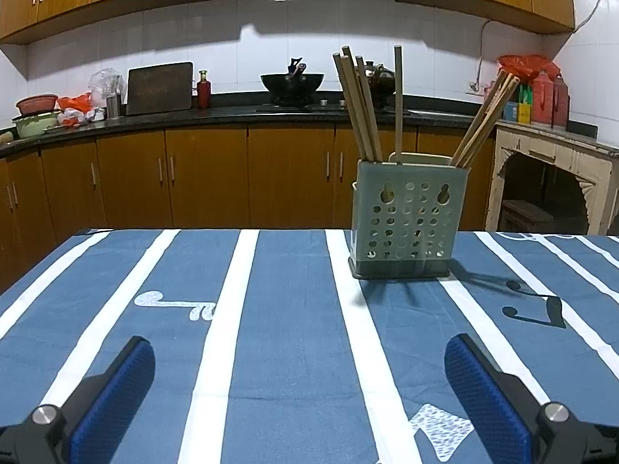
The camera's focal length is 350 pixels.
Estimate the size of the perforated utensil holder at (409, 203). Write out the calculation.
Real size ≈ 15.6 cm
Edge pixels: (405, 278), (412, 153)
Size in pixels = √((412 − 405)² + (278 − 153)²) = 125 px
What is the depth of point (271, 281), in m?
0.413
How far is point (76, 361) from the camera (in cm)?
26.1
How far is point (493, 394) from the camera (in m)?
0.076
